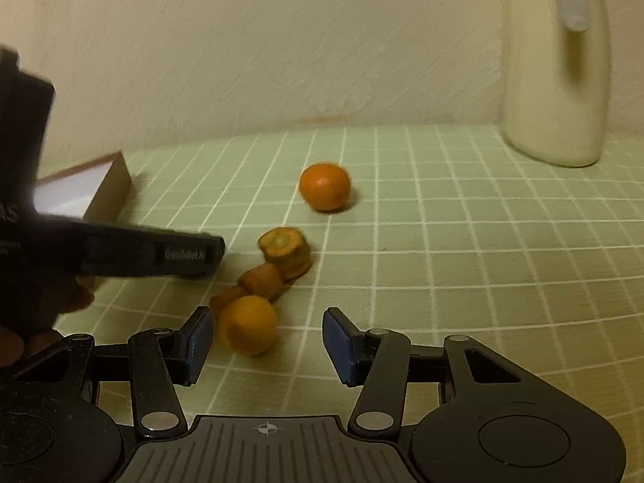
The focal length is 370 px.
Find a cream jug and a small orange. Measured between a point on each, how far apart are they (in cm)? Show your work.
Cream jug: at (557, 42), depth ≈ 22.2 cm
Small orange: at (323, 186), depth ≈ 28.6 cm
Difference in the image plane ≈ 25.8 cm
Depth difference = 28.6 - 22.2 = 6.4 cm
Straight-line distance = √(difference in the image plane² + depth difference²) = √(25.8² + 6.4²) = 26.6 cm
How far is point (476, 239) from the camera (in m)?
0.24
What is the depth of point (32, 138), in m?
0.10
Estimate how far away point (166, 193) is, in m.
0.40
